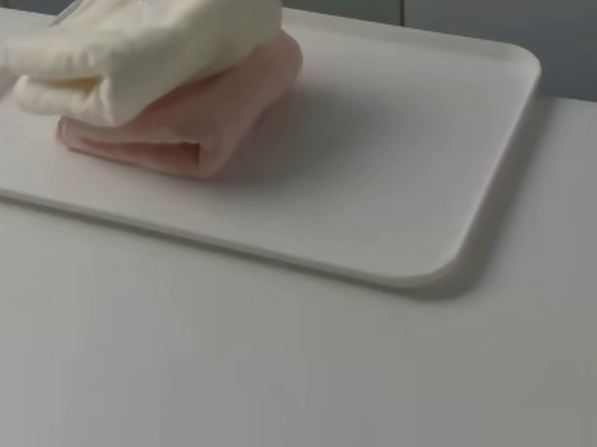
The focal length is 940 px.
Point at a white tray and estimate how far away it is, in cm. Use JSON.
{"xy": [361, 184], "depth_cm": 57.3}
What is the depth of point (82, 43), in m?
0.493
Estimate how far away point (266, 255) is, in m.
0.542
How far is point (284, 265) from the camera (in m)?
0.535
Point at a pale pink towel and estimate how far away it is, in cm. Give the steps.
Location: (187, 134)
Edges: (178, 90), (211, 176)
Span in pixels = sqrt((211 - 178)^2 + (176 - 90)^2) = 92 px
True span ≈ 5.0 cm
Depth = focal length * true span / span in pixels = 940 * 5.0 / 92 = 51.1 cm
